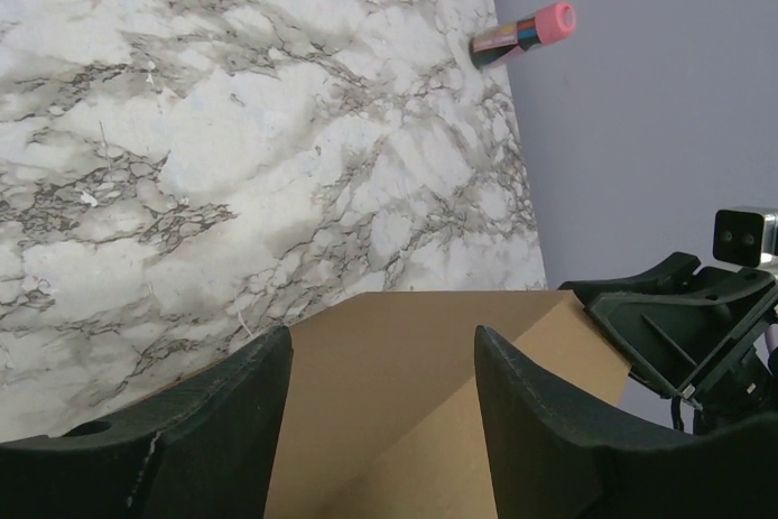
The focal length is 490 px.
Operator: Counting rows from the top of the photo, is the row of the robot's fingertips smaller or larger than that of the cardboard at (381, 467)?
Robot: Smaller.
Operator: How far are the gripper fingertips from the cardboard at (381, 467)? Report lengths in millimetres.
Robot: Approx. 45 mm.
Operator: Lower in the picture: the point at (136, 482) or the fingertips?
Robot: The point at (136, 482).
